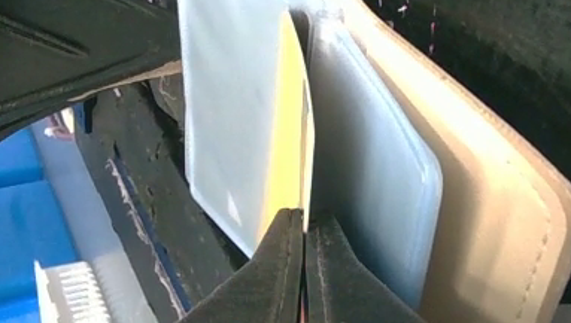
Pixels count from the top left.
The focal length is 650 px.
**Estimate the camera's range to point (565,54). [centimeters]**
~9.8 centimeters

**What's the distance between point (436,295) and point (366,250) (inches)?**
~0.7 inches

